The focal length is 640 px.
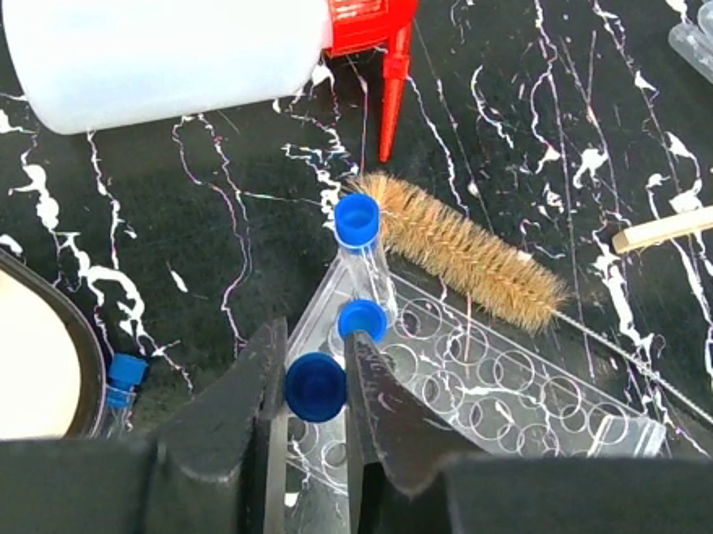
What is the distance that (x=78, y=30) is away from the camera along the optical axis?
0.687ft

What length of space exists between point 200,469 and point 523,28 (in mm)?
274

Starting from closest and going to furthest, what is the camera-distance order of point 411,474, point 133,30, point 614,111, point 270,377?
point 411,474
point 270,377
point 133,30
point 614,111

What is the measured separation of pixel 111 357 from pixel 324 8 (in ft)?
0.511

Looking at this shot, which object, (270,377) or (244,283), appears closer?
(270,377)

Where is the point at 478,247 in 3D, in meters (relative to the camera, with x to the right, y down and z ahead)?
(0.047, -0.008, 0.250)

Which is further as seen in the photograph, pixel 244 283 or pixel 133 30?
pixel 244 283

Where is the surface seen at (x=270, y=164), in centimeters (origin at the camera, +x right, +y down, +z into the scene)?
(-3.6, -4.3, 26.4)

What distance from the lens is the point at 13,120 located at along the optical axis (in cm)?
25.5

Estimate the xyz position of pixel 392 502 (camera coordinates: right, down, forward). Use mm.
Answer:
(4, 27, 73)

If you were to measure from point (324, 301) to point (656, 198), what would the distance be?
15.3 centimetres

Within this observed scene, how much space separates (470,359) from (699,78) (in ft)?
0.563

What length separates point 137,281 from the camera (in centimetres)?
24.9

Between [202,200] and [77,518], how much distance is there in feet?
0.771

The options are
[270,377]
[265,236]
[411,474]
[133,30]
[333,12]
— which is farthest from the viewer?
[265,236]

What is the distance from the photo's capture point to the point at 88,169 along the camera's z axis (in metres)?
0.255

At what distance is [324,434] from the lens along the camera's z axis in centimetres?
24.5

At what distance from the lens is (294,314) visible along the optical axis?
254mm

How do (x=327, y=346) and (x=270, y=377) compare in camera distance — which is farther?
(x=327, y=346)

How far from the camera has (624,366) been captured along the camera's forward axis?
265 mm

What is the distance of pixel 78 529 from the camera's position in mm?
32

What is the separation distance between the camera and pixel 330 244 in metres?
0.261

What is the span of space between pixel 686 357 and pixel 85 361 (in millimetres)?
241
